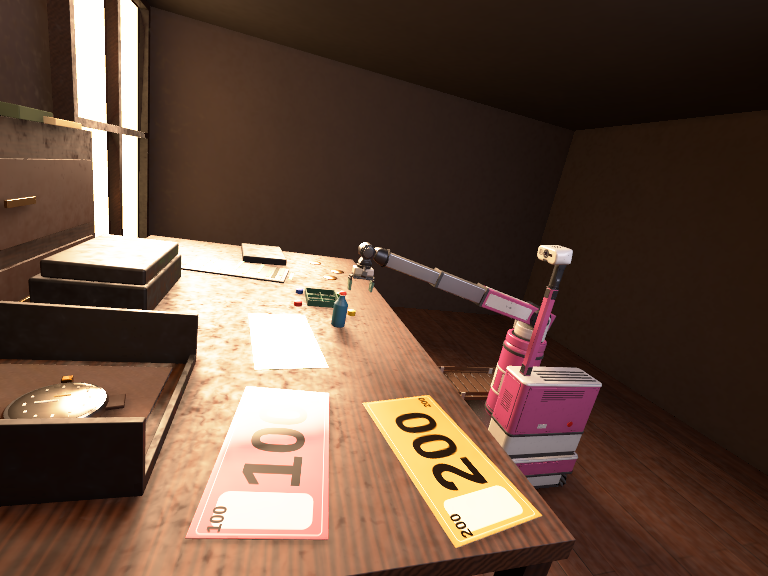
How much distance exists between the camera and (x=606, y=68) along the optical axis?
2.61 metres

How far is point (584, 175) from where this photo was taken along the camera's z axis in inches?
173.01

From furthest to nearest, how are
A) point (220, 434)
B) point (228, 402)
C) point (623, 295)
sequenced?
point (623, 295)
point (228, 402)
point (220, 434)

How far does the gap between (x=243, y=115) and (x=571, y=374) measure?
3.60 metres

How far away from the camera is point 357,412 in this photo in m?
1.15

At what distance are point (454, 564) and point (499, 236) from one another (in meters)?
4.44

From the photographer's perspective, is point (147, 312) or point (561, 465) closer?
point (147, 312)

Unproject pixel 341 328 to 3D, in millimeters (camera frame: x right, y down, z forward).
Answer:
(-207, 197, 1766)

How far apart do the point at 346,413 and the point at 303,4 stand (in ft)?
9.12

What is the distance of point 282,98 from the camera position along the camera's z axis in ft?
11.86

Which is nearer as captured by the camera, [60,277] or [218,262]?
[60,277]

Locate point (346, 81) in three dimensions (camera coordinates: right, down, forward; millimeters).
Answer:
(-384, -2116, 3723)

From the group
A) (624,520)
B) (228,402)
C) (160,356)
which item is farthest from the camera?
(624,520)

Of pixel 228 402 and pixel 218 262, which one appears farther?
pixel 218 262

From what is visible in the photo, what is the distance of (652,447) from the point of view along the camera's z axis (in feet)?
8.79

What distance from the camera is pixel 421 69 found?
340.0 centimetres

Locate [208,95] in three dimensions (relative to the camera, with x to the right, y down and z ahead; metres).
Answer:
(-1.663, -1.824, 3.442)

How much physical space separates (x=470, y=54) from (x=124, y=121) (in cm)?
284.8

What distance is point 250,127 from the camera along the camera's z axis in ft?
11.87

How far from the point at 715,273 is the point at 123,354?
13.323ft

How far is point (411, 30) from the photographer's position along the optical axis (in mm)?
2608

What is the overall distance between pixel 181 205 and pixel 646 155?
4.73 metres

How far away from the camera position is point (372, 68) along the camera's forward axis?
143.93 inches
